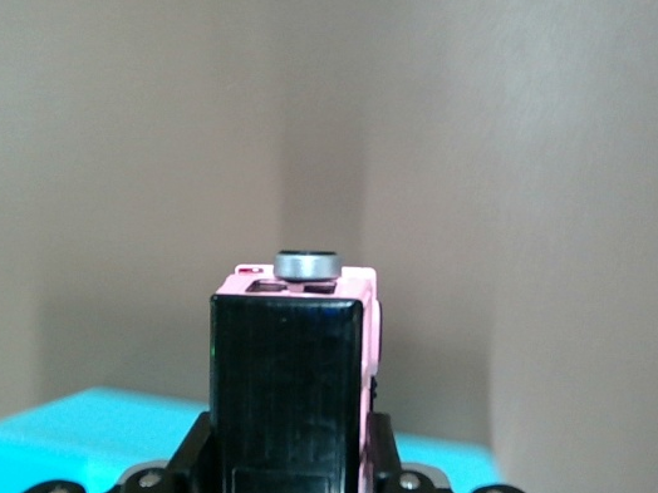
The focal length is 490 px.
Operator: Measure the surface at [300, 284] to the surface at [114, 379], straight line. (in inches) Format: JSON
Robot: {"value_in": 10.4}
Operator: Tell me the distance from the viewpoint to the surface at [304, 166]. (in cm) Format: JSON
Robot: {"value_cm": 31.5}
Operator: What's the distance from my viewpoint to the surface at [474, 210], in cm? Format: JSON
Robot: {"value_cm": 29.5}
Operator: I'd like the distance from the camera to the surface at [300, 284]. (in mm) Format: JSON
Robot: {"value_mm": 149}
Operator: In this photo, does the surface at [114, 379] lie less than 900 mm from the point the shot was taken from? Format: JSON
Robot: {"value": true}
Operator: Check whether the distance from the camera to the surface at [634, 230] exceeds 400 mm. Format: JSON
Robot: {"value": false}
